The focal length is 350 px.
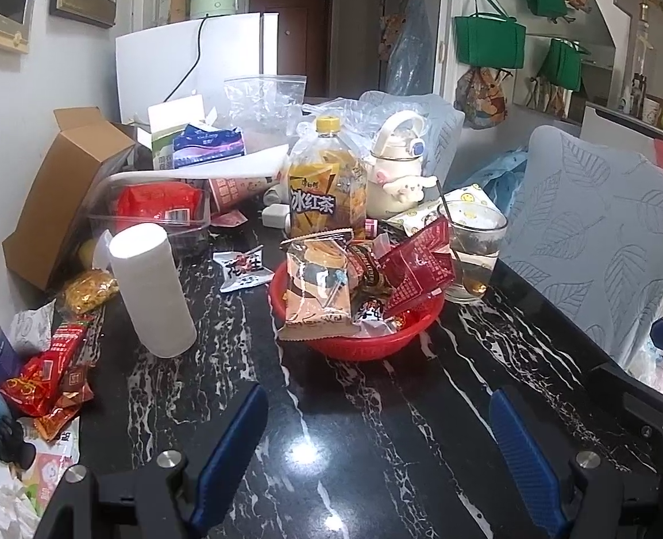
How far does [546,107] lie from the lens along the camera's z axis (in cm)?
199.5

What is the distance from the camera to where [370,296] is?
1.119 feet

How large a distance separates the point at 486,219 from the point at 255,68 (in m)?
0.901

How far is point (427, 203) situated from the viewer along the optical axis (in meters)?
0.584

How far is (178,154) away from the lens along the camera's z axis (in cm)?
61.7

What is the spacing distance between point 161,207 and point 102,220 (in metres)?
0.100

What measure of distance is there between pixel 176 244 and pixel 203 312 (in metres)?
0.155

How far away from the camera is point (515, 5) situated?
1570 millimetres

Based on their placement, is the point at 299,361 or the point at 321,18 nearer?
the point at 299,361

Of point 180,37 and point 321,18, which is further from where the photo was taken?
point 321,18

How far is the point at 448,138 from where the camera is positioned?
65.9 centimetres

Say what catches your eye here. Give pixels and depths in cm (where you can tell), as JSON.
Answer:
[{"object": "blue leaf-print cover", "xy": [606, 233], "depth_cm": 51.9}, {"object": "white paper roll", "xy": [153, 290], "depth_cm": 31.5}, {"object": "red plastic basket", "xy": [359, 341], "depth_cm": 29.6}, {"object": "cream cartoon flask", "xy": [397, 170], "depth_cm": 54.6}, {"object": "yellow cap", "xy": [328, 126], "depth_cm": 41.7}, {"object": "tipped cardboard box", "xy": [67, 187]}]

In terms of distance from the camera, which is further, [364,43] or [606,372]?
[364,43]

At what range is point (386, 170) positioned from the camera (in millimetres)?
549

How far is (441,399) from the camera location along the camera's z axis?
303mm

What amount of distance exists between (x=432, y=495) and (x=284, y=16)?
4174 mm

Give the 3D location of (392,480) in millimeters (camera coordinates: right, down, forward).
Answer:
(44, 166, 239)

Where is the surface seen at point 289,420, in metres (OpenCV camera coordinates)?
(-0.040, 0.133, 0.292)
